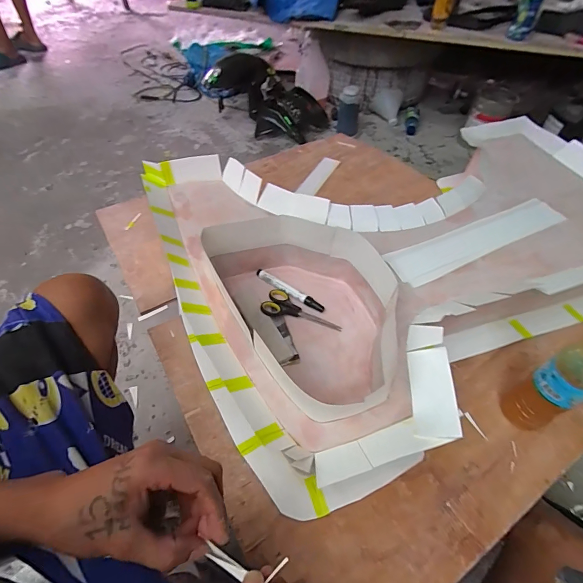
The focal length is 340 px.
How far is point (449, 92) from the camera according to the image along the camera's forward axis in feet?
5.970

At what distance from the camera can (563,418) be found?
0.549 metres

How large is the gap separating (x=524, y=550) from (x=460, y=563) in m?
0.164

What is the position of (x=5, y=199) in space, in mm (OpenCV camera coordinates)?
(-1100, -352, 1315)

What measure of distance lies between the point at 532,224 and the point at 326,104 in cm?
142.7

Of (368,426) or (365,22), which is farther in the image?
(365,22)

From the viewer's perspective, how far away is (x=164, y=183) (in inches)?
25.99

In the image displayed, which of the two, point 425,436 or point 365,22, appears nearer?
point 425,436

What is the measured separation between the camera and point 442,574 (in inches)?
16.36

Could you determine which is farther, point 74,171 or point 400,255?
point 74,171

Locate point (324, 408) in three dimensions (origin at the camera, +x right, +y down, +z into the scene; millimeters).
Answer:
(37, 129, 378)

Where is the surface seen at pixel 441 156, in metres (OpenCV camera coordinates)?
(0.656, -0.594, 1.502)

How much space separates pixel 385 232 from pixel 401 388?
29.4cm

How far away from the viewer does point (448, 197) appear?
25.69 inches

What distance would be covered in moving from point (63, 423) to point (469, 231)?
2.209 feet

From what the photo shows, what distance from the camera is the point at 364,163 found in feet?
3.242

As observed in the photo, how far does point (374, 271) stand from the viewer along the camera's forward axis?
56.0 cm

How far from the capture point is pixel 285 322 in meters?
0.577

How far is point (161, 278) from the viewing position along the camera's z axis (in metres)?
0.697

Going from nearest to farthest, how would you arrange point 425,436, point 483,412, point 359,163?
point 425,436 < point 483,412 < point 359,163

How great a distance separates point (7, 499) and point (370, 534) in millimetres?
398

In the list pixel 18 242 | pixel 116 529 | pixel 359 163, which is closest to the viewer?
pixel 116 529

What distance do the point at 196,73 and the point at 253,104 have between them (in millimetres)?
547
